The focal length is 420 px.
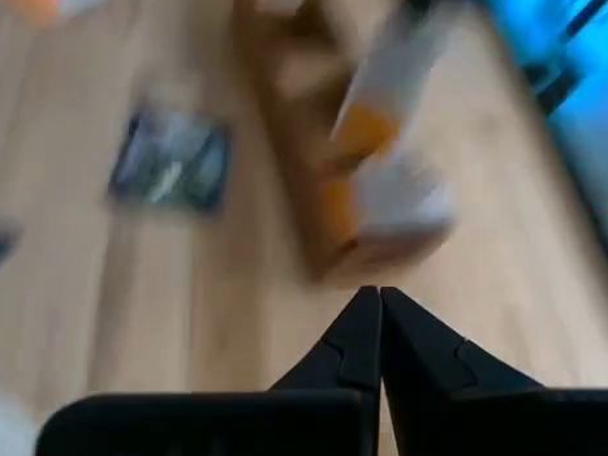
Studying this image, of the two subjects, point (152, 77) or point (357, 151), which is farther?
point (152, 77)

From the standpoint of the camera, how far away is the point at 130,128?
0.292 meters

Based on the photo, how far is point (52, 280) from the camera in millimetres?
229

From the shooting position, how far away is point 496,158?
0.416m

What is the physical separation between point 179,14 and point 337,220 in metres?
0.248

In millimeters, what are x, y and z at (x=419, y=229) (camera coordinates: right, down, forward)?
(70, 1, 248)

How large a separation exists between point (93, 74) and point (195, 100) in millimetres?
69

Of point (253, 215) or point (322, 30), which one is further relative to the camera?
point (322, 30)

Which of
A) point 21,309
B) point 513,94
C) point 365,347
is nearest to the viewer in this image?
point 365,347

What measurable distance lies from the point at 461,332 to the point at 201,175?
0.698ft

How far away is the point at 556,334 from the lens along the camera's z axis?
323mm

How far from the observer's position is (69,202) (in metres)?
0.254

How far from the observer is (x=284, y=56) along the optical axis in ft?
1.051

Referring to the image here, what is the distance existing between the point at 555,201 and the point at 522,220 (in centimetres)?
6.6

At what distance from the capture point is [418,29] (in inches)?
8.16

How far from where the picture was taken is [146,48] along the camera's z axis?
33.6cm

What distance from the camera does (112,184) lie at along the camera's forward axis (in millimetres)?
267

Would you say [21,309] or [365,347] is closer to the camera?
[365,347]

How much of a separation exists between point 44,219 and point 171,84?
0.138 m

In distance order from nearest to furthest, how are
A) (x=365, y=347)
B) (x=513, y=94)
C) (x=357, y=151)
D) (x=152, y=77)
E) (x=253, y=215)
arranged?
(x=365, y=347) → (x=357, y=151) → (x=253, y=215) → (x=152, y=77) → (x=513, y=94)

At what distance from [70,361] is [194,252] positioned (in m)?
0.084

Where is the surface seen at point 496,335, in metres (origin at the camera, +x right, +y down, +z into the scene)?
(0.145, 0.081, 0.303)

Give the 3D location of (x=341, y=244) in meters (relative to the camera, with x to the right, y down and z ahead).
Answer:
(0.022, 0.009, 0.242)
